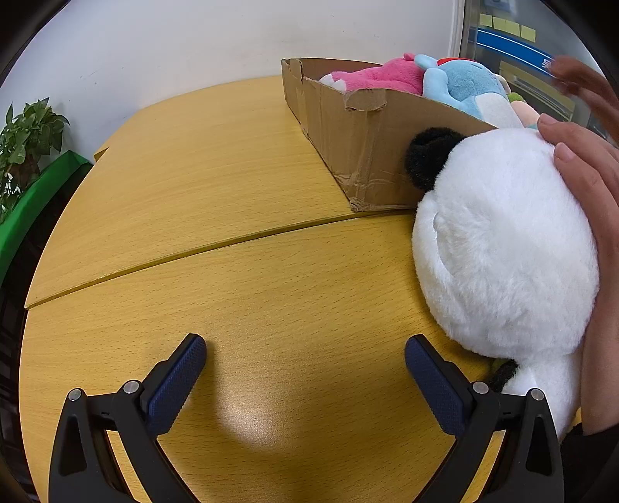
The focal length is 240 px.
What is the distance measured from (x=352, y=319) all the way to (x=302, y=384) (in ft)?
0.151

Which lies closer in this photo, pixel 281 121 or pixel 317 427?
pixel 317 427

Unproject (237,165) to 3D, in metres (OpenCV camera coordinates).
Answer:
(-0.073, -0.107, 0.228)

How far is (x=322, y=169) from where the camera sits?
0.220 m

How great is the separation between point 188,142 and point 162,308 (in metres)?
0.264

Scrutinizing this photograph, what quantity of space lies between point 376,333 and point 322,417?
5.5 centimetres

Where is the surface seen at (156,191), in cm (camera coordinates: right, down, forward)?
(-15.9, -8.0, 20.8)

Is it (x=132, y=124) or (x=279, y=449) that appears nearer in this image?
(x=279, y=449)

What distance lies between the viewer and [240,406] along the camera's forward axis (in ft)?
0.330

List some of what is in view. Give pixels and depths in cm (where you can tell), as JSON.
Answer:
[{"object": "white panda plush", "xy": [503, 247]}, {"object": "pink plush", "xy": [378, 76]}, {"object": "cardboard box", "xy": [371, 134]}, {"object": "blue plush", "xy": [463, 89]}, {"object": "yellow table", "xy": [231, 185], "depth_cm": 20.7}]

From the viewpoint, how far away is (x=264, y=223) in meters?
0.176

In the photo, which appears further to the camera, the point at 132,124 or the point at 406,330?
the point at 132,124

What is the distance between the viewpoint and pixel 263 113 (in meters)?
0.337

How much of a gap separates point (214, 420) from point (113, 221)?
0.712ft

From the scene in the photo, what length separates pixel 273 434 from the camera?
0.093 meters

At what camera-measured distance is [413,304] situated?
137 mm

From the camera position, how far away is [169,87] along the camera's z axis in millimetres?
550

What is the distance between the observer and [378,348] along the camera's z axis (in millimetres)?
120
